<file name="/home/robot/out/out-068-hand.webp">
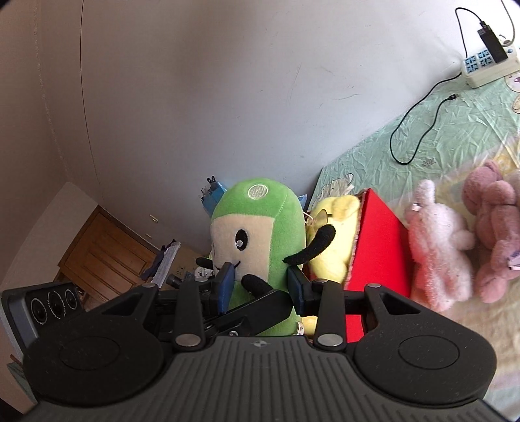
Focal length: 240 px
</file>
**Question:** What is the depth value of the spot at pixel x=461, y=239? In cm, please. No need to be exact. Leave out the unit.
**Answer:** 19

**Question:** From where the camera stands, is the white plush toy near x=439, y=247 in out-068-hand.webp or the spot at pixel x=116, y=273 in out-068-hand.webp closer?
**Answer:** white plush toy near x=439, y=247 in out-068-hand.webp

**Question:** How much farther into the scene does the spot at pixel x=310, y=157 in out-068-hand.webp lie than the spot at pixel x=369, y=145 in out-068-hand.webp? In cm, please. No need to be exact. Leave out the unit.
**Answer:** 19

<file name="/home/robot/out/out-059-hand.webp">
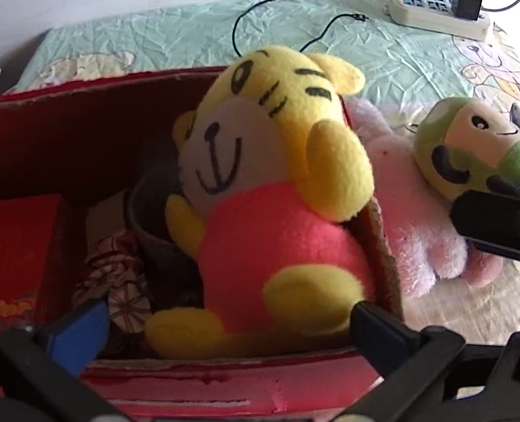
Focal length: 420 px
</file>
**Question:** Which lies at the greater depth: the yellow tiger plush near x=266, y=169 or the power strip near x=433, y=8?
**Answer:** power strip

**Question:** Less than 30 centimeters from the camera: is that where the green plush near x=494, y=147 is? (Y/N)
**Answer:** Y

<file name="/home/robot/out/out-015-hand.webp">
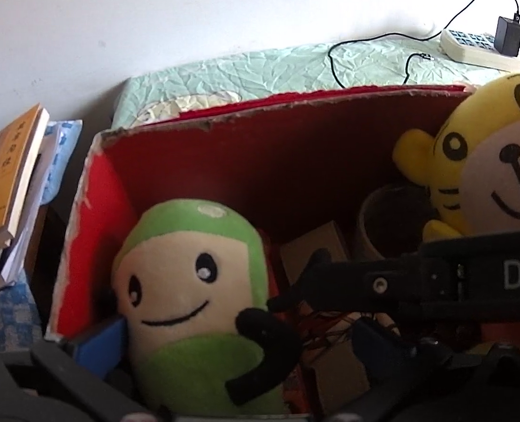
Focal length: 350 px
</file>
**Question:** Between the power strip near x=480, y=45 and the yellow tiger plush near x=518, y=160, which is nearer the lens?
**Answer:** yellow tiger plush

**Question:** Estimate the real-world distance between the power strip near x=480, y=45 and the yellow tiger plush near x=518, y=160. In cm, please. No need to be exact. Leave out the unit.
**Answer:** 52

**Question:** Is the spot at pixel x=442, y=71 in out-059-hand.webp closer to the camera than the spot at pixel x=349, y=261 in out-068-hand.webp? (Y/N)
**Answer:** N

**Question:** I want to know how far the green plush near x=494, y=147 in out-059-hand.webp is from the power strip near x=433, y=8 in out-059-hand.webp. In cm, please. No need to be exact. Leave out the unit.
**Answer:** 42

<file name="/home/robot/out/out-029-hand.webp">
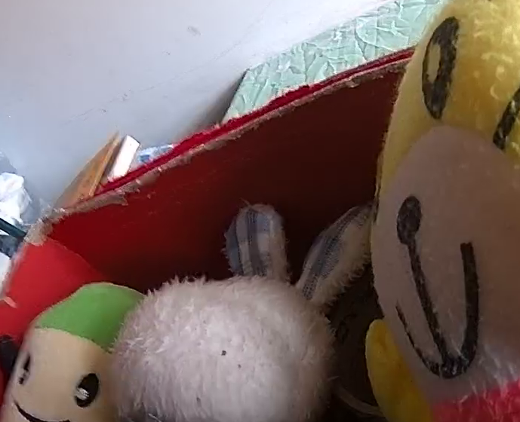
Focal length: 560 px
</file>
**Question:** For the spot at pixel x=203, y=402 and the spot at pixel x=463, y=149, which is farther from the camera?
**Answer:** spot at pixel x=203, y=402

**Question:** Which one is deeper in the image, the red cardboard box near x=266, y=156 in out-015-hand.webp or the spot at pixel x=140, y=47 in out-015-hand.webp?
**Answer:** spot at pixel x=140, y=47 in out-015-hand.webp

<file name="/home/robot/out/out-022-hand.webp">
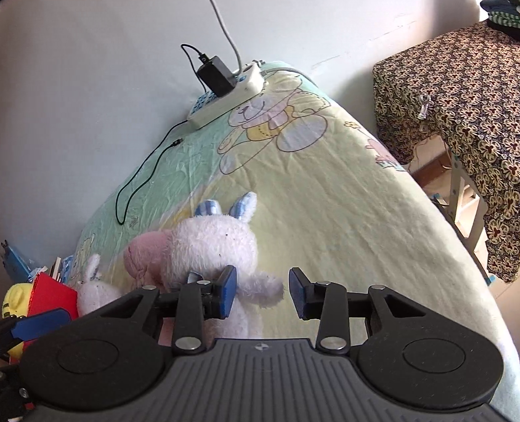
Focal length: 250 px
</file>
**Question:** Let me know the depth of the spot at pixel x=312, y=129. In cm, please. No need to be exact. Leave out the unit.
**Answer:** 26

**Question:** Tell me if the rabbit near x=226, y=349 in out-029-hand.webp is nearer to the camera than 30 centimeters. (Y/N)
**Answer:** Y

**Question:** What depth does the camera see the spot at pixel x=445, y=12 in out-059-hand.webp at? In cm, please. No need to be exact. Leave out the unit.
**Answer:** 53

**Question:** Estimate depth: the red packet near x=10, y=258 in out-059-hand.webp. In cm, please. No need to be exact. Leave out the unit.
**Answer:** 26

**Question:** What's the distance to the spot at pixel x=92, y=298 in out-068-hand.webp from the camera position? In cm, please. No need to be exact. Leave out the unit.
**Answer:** 211

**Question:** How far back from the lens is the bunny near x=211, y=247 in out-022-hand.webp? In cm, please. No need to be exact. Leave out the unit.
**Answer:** 14

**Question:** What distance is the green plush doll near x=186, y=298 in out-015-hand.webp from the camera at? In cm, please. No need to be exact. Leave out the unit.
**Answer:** 13

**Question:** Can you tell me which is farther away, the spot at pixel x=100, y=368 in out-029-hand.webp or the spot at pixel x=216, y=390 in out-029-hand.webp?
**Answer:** spot at pixel x=100, y=368 in out-029-hand.webp

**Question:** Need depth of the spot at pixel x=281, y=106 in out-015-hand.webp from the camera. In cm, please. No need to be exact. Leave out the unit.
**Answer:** 19

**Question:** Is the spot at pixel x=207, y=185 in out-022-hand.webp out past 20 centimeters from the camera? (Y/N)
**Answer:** Y

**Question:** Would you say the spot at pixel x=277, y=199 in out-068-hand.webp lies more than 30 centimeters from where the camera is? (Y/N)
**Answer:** N

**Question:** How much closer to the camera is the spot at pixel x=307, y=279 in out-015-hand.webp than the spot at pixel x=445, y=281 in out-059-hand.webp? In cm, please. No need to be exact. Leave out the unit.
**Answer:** 18

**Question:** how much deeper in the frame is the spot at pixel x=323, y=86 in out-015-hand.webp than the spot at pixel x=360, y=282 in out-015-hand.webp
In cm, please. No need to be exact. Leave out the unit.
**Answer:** 35

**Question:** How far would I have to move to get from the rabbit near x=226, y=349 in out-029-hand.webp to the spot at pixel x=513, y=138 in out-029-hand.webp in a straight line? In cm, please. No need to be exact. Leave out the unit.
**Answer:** 10

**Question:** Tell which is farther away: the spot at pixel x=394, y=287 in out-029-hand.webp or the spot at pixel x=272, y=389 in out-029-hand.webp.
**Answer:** spot at pixel x=272, y=389 in out-029-hand.webp

